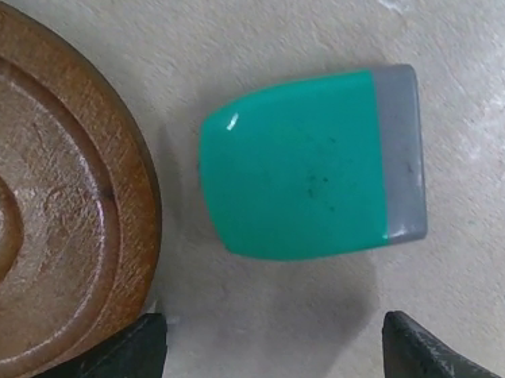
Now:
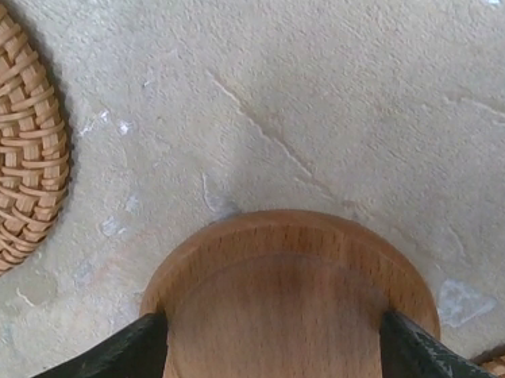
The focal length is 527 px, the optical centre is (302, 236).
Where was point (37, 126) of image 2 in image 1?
out of view
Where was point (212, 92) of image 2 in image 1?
out of view
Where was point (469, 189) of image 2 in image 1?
out of view
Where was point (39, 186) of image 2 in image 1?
out of view
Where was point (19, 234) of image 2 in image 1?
out of view
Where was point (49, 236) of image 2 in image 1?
out of view
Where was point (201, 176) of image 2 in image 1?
out of view
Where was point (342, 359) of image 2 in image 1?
out of view
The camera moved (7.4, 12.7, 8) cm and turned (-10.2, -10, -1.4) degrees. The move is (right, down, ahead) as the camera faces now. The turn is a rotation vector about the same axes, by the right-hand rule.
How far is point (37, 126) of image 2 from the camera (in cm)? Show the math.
Match in image 1: out of view, so can't triangulate
Depth by eye ≈ 12.8 cm
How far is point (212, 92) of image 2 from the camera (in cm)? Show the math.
Match in image 1: out of view, so can't triangulate
Depth by eye ≈ 12.8 cm
